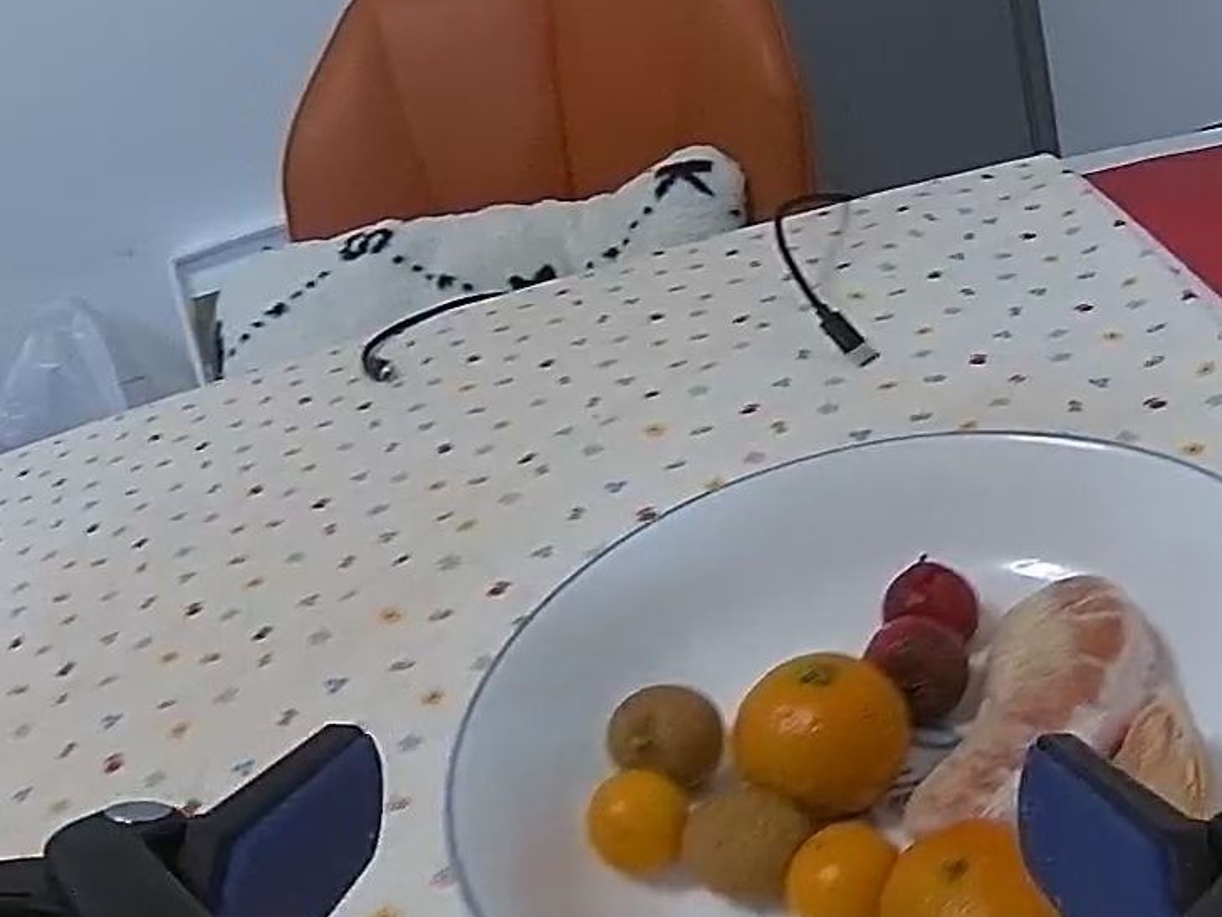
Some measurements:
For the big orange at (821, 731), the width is 1.4 inches.
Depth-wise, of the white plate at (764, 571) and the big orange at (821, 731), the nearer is the big orange.
